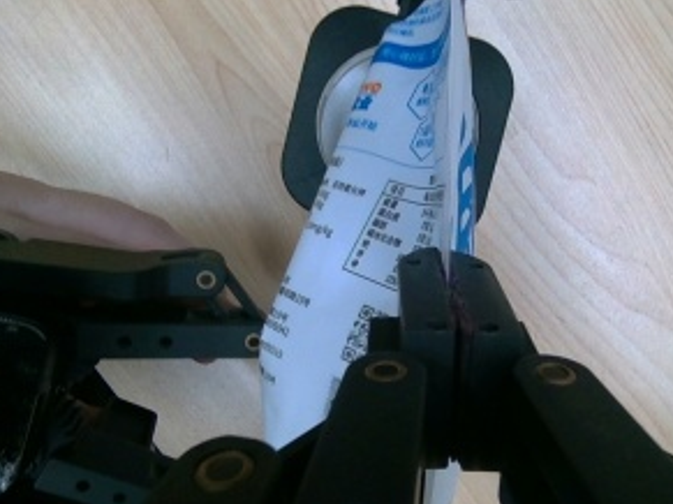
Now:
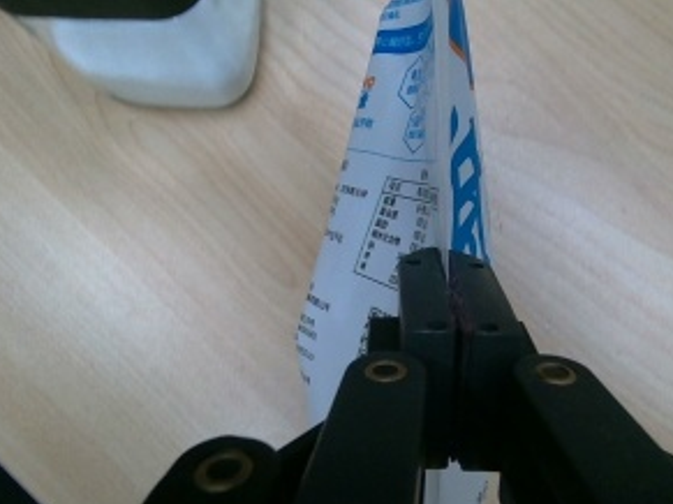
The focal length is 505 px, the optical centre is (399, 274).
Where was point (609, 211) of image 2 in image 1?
out of view
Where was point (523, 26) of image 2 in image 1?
[670, 217]
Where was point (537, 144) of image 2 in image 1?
[650, 321]
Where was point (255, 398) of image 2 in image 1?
hidden
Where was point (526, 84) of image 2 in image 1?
[656, 268]
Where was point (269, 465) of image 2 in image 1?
on the gripper
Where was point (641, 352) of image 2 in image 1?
out of view
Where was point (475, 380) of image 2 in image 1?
on the gripper
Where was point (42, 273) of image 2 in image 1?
hidden
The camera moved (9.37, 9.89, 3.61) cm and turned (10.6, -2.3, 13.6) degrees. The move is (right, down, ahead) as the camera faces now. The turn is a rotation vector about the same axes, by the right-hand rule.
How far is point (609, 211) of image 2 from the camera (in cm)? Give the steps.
Match in image 1: out of view, so can't triangulate
Estimated depth ≈ 22.4 cm
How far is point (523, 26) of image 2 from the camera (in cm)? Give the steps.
Match in image 1: (670, 217)
Lens distortion: small
Corrected for the turn = (670, 217) rotated by (-10.6, 2.3, -13.6) degrees = (682, 245)
Disparity in y = 245 - 26 = 219 px
Pixels from centre = 245 - 274 = -29 px
Depth = (focal length × move down - pixels from centre × move ahead) / disparity = (505 × 9.89 - (-29) × 3.61) / 219 = (4994.45 - (-104.69)) / 219 = 5099.14 / 219 = 23.3 cm
